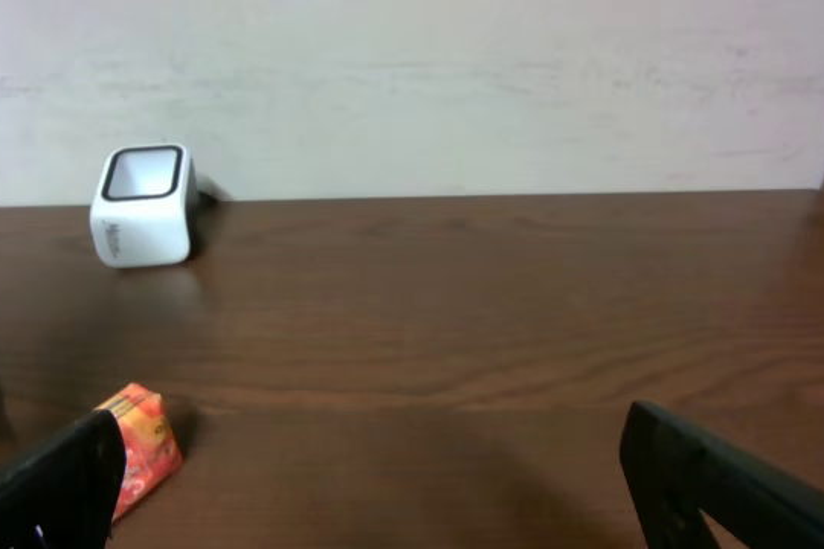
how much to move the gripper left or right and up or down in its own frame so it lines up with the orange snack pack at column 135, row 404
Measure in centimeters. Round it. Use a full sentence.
To center the orange snack pack at column 135, row 404 on the tool axis, the gripper moves 12 cm to the left and 10 cm down.

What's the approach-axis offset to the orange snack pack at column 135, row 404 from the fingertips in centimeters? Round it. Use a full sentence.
Along the tool axis, the orange snack pack at column 135, row 404 sits beyond the tool tip by 13 cm.

